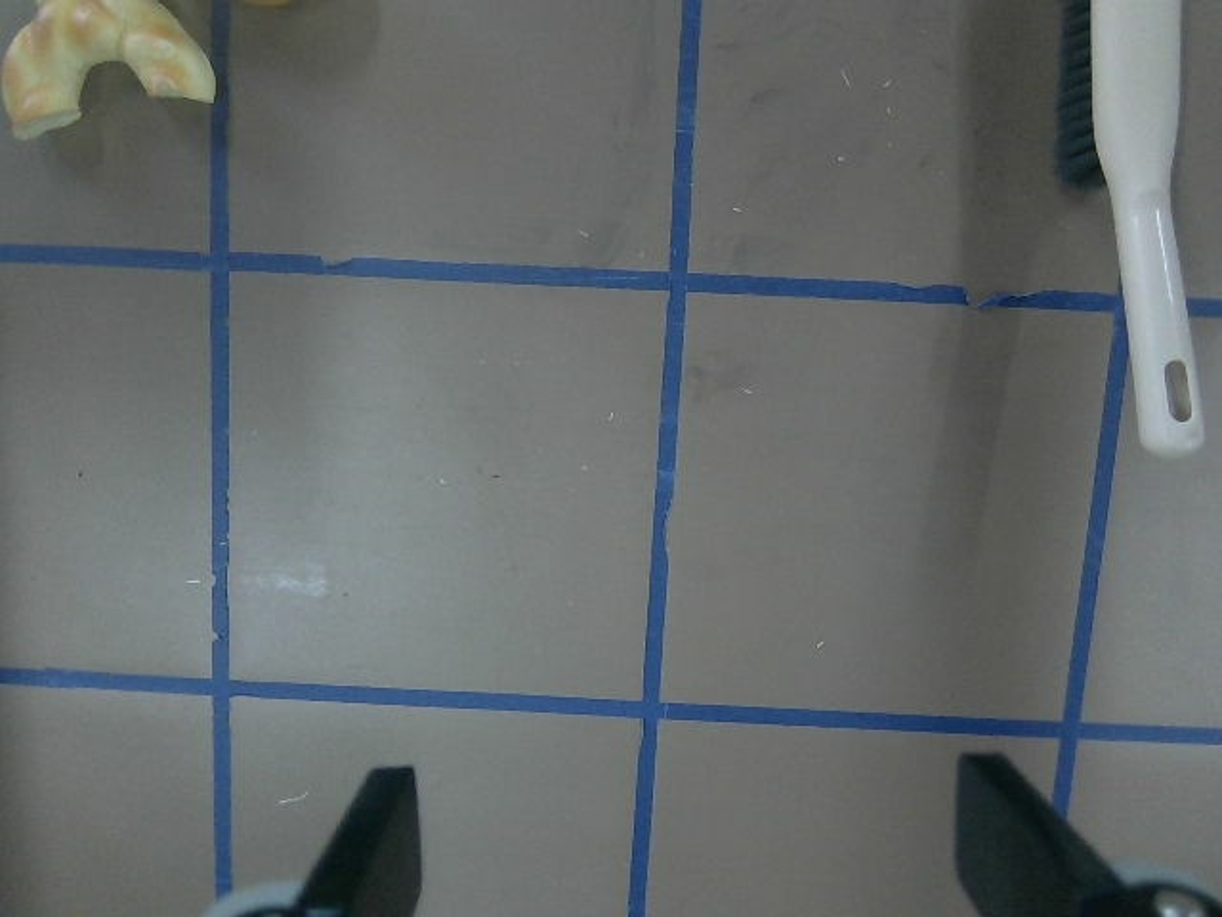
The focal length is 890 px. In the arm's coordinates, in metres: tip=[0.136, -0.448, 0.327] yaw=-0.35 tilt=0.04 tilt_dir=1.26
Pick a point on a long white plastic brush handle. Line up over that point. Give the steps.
Long white plastic brush handle: pixel (1135, 33)
Where the gripper would land: (643, 529)
Gap right in the image ≈ 0.227 m
Gap up in the image ≈ 0.230 m
Image right, in the arm's axes = (cos(yaw), sin(yaw)) = (cos(-0.35), sin(-0.35)) = (0.939, -0.343)
Image up, in the arm's axes = (-sin(yaw), cos(yaw)) = (0.343, 0.939)
Move = gap right × image right + gap up × image up = 0.227 × (0.939, -0.343) + 0.230 × (0.343, 0.939) = (0.292, 0.138) m
Target = tip + move = (0.136, -0.448) + (0.292, 0.138) = (0.428, -0.310) m
Length of the move = √(0.292² + 0.138²) = 0.323 m
Already lined up (within 0.02 m)? 0.323 ≥ 0.02, so no
